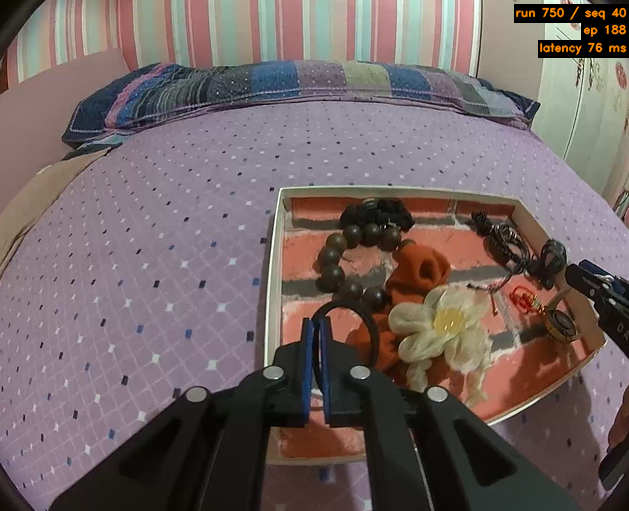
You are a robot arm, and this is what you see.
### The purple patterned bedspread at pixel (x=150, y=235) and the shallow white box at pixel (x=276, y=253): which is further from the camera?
the purple patterned bedspread

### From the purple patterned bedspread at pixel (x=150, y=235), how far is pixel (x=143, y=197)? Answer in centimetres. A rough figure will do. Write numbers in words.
twelve centimetres

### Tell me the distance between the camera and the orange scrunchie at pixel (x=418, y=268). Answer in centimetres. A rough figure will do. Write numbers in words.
fifteen centimetres

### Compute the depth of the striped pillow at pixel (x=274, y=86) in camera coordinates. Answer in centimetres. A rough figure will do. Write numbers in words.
sixty-nine centimetres

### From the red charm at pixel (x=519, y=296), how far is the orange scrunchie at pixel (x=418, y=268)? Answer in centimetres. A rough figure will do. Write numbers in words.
fifteen centimetres

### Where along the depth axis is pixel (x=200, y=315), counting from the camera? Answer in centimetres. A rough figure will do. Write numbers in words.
nineteen centimetres

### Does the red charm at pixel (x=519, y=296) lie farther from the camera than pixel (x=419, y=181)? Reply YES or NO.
NO

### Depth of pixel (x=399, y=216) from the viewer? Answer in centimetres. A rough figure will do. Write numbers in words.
twenty-five centimetres

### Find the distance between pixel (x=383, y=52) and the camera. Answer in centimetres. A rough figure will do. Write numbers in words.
one hundred five centimetres

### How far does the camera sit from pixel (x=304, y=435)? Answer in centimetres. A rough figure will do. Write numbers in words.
twelve centimetres

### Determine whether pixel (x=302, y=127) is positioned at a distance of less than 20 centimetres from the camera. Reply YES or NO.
NO

